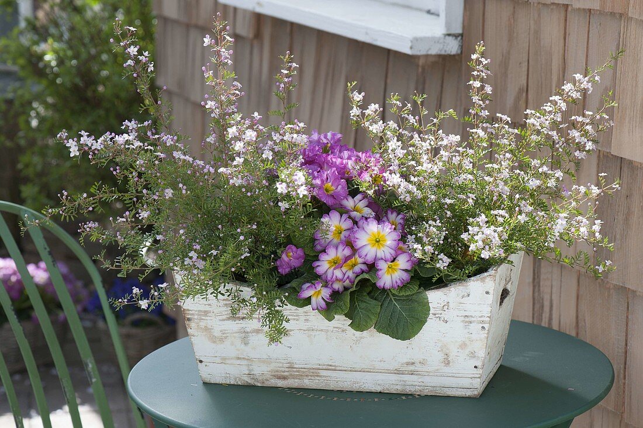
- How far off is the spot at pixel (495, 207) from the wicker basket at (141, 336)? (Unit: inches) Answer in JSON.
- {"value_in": 81.2}
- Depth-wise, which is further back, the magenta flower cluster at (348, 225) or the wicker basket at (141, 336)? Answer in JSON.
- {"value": "wicker basket"}
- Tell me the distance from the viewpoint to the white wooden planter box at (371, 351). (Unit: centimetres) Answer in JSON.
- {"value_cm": 143.1}
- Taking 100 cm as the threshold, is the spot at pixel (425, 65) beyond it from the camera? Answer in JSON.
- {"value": true}
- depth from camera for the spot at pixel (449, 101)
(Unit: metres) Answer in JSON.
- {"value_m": 1.918}
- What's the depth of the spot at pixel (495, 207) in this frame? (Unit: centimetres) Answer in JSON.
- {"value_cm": 140.4}
